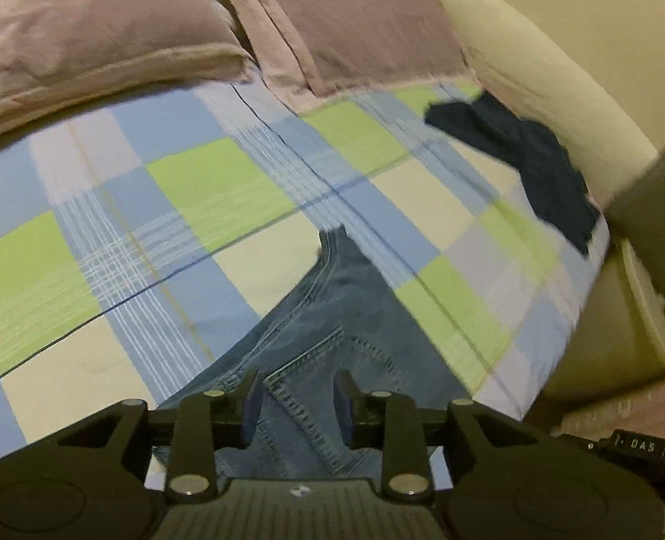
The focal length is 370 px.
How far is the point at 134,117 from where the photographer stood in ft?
1.63

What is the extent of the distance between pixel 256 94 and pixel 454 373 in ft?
1.79

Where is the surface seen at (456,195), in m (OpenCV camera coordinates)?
(0.222, -0.134, 0.645)

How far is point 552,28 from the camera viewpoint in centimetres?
85.6

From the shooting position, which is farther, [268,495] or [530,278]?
[530,278]

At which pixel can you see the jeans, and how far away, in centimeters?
(322, 328), 39.8 centimeters

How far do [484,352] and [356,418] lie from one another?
1.472 ft

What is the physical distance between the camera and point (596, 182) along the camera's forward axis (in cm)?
90.4

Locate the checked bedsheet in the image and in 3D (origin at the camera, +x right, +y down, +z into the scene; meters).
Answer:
(117,247), at (-0.252, -0.029, 0.396)

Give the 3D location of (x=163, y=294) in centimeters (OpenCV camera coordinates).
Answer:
(-18.7, 2.6, 39.2)

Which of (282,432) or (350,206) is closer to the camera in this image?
(282,432)

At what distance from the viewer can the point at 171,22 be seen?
0.46m

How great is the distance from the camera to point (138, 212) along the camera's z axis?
42.8 cm

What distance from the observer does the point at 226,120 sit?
1.821ft

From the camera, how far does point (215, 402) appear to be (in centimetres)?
9.5

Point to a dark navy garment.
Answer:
(528, 162)

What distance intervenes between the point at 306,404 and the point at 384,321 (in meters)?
0.15

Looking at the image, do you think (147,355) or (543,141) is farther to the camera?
(543,141)

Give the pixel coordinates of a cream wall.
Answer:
(604, 33)

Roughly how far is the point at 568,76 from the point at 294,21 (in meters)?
0.80

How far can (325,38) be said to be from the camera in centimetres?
63.8
